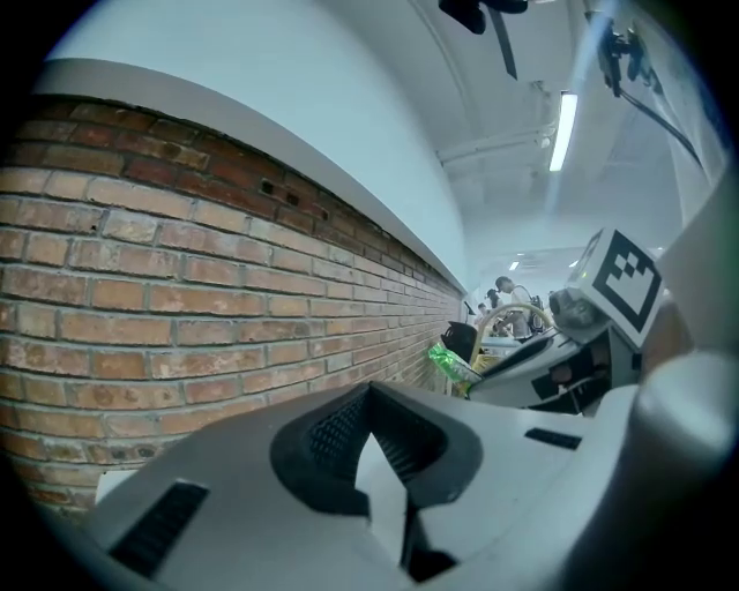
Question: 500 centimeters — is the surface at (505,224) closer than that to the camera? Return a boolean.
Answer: True

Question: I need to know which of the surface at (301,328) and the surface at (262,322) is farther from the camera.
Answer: The surface at (301,328).

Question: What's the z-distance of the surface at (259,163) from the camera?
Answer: About 33.3 centimeters.

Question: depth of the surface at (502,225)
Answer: About 264.9 centimeters.

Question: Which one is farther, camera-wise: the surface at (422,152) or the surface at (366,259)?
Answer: The surface at (422,152).

